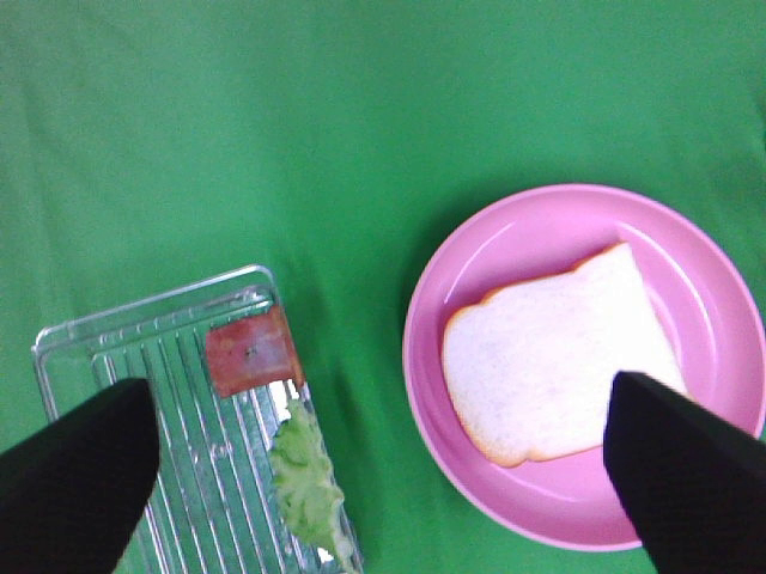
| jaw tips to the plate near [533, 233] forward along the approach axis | 24.7 cm |
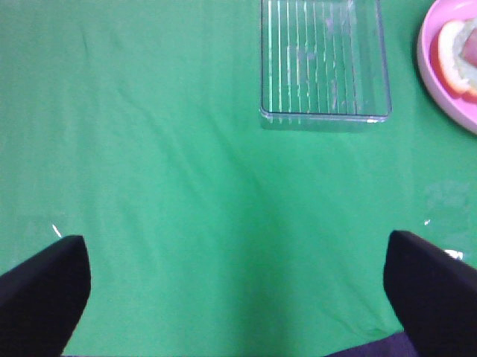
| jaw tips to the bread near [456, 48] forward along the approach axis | 33.7 cm |
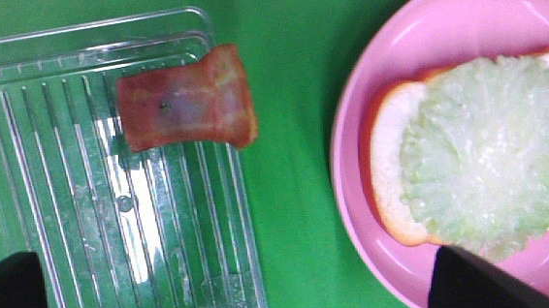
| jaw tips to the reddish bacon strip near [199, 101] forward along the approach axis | 16.3 cm |
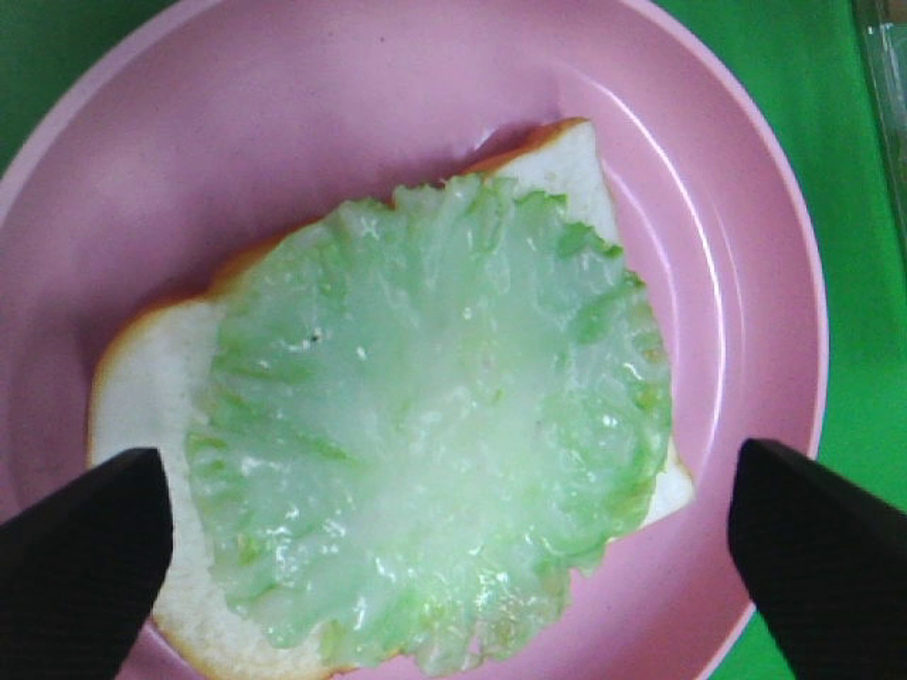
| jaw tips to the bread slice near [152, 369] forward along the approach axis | 2.5 cm |
